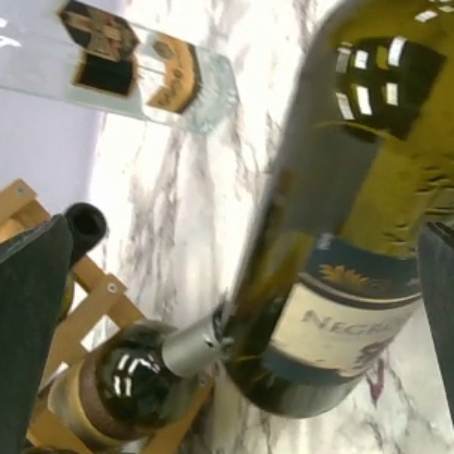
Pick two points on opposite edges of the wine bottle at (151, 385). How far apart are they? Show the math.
Physical span ≈ 7.3 cm
Endpoints: (115, 334), (177, 420)
Apparent span = √((177 − 115)² + (420 − 334)²) = 106 px
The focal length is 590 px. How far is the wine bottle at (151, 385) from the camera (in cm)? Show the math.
Depth = focal length × physical span / apparent span = 590 × 7.3 / 106 = 40.6 cm
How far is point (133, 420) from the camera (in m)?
0.386
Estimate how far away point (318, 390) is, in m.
0.240
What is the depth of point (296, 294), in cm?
20.3
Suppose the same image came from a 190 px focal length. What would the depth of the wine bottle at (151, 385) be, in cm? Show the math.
Depth = focal length × physical span / apparent span = 190 × 7.3 / 106 = 13.1 cm
